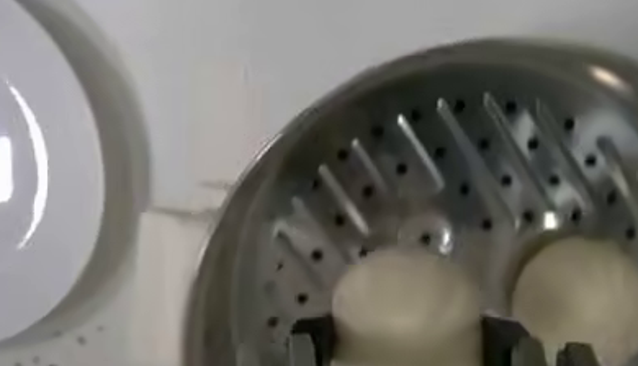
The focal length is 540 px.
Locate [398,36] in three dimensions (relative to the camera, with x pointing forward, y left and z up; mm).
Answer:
(437, -65, 118)

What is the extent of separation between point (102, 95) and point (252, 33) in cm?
13.2

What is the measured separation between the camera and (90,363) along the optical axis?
0.520 m

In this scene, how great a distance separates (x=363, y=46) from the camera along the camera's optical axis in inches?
17.33

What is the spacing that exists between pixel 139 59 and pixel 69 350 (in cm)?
27.6

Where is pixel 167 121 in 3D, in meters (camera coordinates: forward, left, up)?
(0.462, 0.122, 0.050)

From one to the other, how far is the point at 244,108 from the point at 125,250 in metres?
0.166

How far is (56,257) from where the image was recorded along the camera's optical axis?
483 millimetres

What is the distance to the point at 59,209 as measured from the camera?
18.67 inches

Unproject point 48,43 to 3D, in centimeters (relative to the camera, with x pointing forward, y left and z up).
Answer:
(43.5, 20.2, 10.5)

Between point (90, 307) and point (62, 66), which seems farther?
point (90, 307)

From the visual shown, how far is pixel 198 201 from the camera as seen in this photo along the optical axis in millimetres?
478

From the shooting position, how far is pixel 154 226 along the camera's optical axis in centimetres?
48.5

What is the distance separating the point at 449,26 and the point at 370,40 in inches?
2.54

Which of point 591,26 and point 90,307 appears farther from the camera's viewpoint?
point 90,307

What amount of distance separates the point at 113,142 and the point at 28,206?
3.59 inches

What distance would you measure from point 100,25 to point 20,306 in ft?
0.830

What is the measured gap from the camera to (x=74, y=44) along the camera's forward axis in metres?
0.450

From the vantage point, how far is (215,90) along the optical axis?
454 millimetres

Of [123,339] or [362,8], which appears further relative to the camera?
[123,339]

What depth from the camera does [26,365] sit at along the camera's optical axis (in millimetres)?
522
